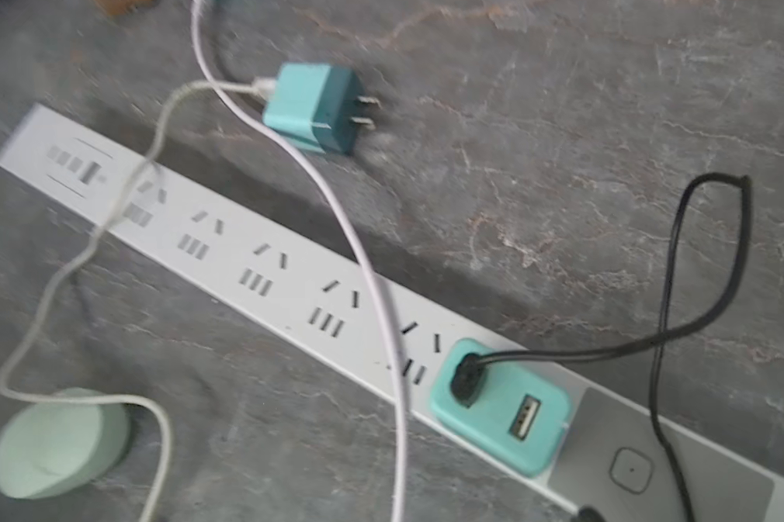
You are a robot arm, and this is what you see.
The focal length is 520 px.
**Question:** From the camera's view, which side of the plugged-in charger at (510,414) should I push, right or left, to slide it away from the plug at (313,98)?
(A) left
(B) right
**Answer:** (A) left

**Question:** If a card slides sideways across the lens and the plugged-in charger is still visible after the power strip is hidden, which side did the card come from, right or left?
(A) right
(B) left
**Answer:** (B) left

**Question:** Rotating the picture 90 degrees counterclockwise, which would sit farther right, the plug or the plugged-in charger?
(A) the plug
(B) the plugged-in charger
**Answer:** (B) the plugged-in charger

